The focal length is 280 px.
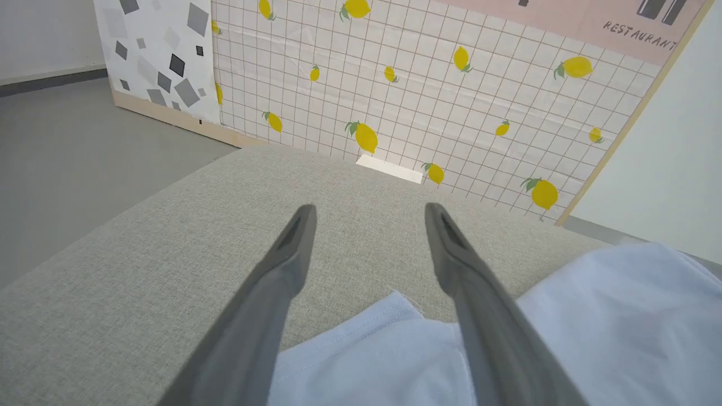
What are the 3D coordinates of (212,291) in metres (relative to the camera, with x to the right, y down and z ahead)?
(-0.112, 0.075, 0.204)

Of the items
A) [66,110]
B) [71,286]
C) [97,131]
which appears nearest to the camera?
[71,286]

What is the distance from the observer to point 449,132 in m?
0.840

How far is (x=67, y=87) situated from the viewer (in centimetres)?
129.1

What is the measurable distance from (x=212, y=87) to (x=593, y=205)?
1.479 meters

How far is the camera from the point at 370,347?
0.182 metres

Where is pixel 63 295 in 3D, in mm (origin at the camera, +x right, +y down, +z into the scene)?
(-217, 76, 187)

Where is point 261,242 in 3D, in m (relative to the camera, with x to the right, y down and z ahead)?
(-0.092, 0.047, 0.253)

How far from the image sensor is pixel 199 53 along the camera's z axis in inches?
36.65

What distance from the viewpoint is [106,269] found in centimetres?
21.0

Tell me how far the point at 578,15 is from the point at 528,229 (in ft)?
2.010

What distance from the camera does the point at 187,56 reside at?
3.122ft

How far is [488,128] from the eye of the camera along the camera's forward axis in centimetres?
80.2

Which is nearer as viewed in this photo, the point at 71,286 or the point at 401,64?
the point at 71,286

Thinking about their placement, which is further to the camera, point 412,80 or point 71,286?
point 412,80

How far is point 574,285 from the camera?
22.7cm

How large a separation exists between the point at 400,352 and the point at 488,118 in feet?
2.529

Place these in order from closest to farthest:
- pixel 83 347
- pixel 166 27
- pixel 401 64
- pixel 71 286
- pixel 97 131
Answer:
pixel 83 347, pixel 71 286, pixel 401 64, pixel 166 27, pixel 97 131

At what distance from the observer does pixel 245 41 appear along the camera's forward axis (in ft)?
2.861

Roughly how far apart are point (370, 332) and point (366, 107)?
77.5 cm

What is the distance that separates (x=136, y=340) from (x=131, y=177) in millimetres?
896

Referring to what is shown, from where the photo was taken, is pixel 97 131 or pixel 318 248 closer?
pixel 318 248

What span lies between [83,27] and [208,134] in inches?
37.14
